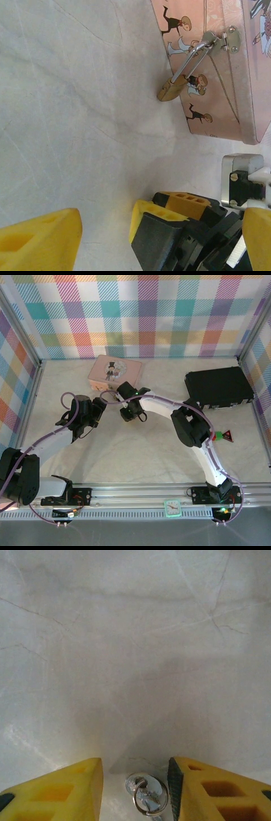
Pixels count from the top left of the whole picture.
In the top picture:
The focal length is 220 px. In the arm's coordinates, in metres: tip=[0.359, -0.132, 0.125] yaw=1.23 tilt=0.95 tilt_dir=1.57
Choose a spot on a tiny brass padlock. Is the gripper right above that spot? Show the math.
Tiny brass padlock: at (171, 89)
Going straight down, the gripper lands at: (44, 171)
Error right in the picture ≈ 0.118 m
Error up in the picture ≈ 0.057 m
Picture right, in the arm's axes = (cos(yaw), sin(yaw)) = (cos(1.23), sin(1.23)) = (0.334, 0.942)
Picture up, in the arm's axes = (-sin(yaw), cos(yaw)) = (-0.942, 0.334)
Move = error right × picture right + error up × picture up = 0.118 × (0.334, 0.942) + 0.057 × (-0.942, 0.334) = (-0.014, 0.130) m
New position = tip + move = (0.359, -0.132) + (-0.014, 0.130) = (0.345, -0.002) m
Distance to move = √((-0.014)² + 0.130²) = 0.131 m
Lined up (within 0.02 m)? 0.131 ≥ 0.02, so no
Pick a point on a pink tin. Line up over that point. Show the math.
Pink tin: at (236, 73)
Going straight down, the gripper lands at: (44, 171)
Error right in the picture ≈ 0.140 m
Error up in the picture ≈ 0.070 m
Picture right, in the arm's axes = (cos(yaw), sin(yaw)) = (cos(1.23), sin(1.23)) = (0.334, 0.942)
Picture up, in the arm's axes = (-sin(yaw), cos(yaw)) = (-0.942, 0.334)
Move = error right × picture right + error up × picture up = 0.140 × (0.334, 0.942) + 0.070 × (-0.942, 0.334) = (-0.019, 0.155) m
New position = tip + move = (0.359, -0.132) + (-0.019, 0.155) = (0.340, 0.023) m
Distance to move = √((-0.019)² + 0.155²) = 0.156 m
Lined up to begin with (within 0.02 m)? 0.156 ≥ 0.02, so no
